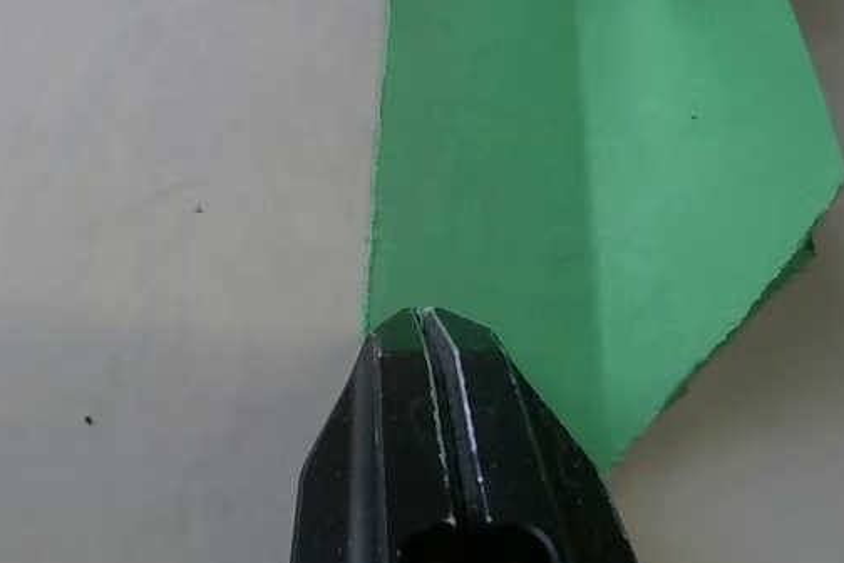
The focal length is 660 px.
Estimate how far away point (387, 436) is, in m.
0.07
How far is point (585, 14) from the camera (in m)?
0.12
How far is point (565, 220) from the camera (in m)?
0.11
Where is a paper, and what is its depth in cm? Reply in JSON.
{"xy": [610, 160], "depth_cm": 11.2}
